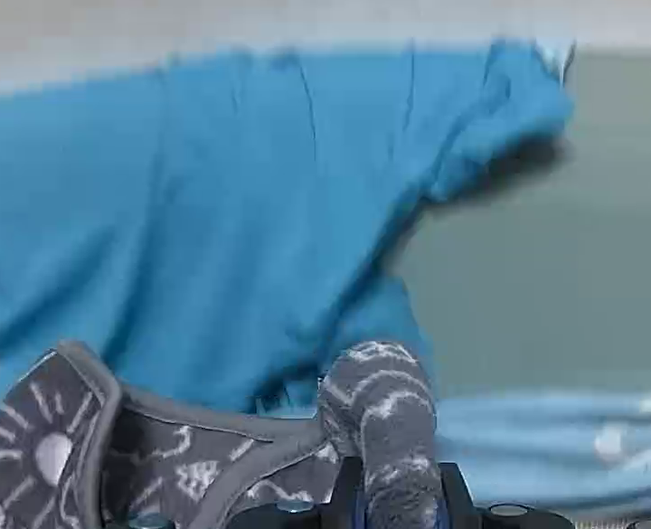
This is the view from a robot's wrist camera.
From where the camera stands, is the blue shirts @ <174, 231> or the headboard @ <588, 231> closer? headboard
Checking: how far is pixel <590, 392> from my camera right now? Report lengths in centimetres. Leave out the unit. 20.9
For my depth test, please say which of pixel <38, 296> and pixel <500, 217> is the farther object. pixel <38, 296>
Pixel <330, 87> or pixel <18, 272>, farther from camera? pixel <18, 272>
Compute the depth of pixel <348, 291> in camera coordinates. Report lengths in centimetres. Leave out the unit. 23.2
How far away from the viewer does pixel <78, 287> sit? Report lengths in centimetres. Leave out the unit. 28.4
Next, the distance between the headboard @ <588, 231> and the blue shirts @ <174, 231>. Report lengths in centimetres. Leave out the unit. 15.5
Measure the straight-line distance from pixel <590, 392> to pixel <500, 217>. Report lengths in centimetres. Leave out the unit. 6.6
